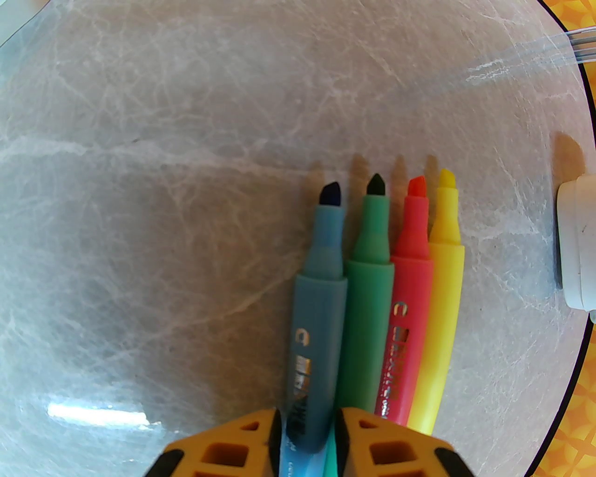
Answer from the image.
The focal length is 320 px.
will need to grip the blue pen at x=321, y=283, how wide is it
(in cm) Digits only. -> 1.4
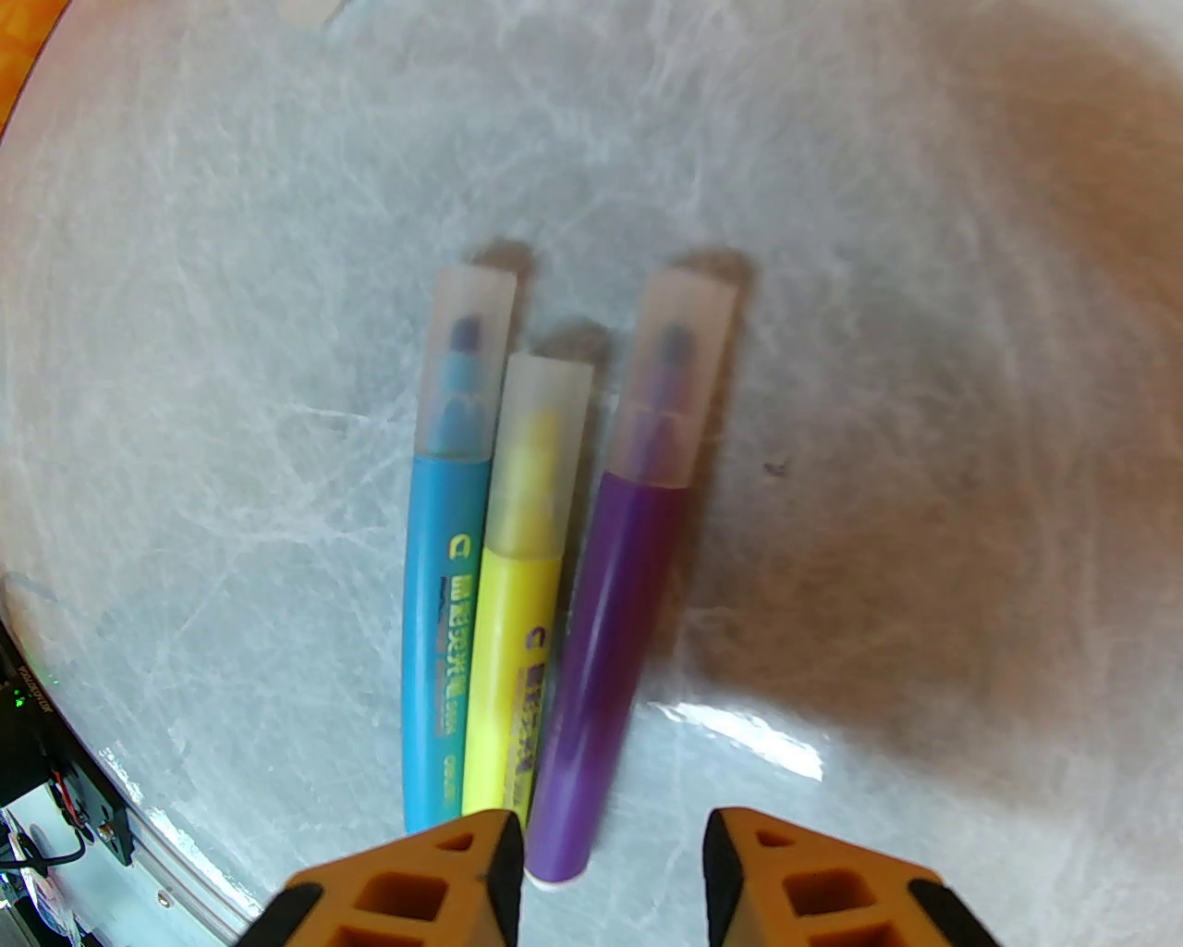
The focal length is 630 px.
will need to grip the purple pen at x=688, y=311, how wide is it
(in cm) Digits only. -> 1.5
